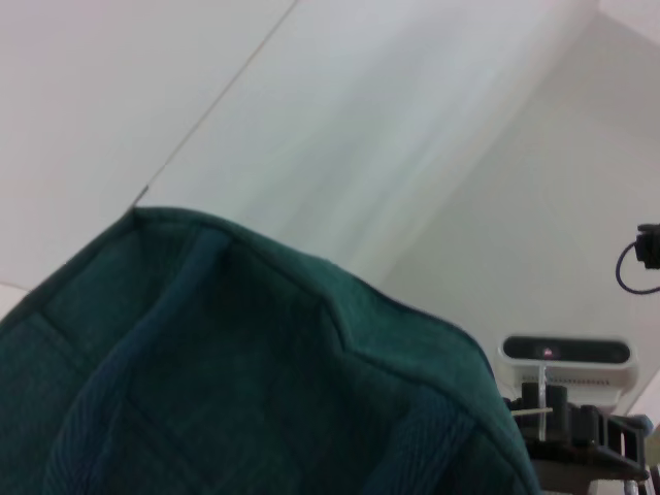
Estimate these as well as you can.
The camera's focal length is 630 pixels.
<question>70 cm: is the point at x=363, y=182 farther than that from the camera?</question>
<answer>yes</answer>
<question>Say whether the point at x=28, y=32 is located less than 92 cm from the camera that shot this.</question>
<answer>yes</answer>
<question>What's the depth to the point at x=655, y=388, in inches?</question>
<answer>~62.9 in</answer>
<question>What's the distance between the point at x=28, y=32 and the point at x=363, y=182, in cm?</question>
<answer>~69.1 cm</answer>
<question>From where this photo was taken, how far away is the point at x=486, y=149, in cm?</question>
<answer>~161.7 cm</answer>
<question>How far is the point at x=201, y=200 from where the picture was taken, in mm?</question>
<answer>~718 mm</answer>
